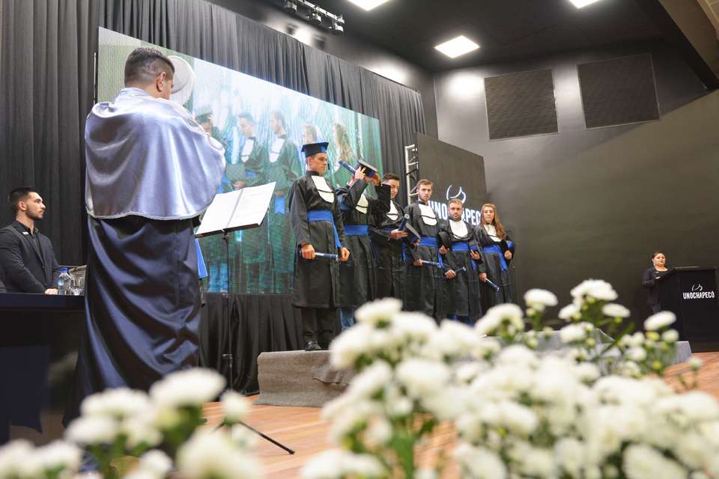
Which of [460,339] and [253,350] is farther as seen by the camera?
[253,350]

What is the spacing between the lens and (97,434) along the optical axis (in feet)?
0.83

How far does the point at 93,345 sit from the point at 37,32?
386 cm

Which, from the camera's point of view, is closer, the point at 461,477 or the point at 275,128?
the point at 461,477

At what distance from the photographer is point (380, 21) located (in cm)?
809

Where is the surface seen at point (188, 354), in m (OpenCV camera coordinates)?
(-0.57, 0.38, 1.90)

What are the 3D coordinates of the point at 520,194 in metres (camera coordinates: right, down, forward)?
(2.61, -0.73, 9.20)

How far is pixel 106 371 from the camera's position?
5.93 ft

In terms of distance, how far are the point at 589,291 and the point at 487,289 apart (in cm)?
617

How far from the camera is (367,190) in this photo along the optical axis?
283 inches

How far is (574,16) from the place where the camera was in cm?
820

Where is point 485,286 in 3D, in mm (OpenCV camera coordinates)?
(1467, 544, 6609)

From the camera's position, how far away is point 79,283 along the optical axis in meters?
2.21

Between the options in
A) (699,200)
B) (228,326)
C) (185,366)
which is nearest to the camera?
(185,366)

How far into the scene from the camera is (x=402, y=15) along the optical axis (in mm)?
8000

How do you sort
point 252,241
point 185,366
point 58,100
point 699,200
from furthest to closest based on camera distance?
point 699,200 → point 252,241 → point 58,100 → point 185,366

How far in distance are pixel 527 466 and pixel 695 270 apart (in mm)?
7711

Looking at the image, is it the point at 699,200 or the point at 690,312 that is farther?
the point at 699,200

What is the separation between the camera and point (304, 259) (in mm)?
4188

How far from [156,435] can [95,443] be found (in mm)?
29

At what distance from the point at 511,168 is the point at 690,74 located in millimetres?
2897

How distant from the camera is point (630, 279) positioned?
853 cm

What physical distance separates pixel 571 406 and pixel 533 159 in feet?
30.5
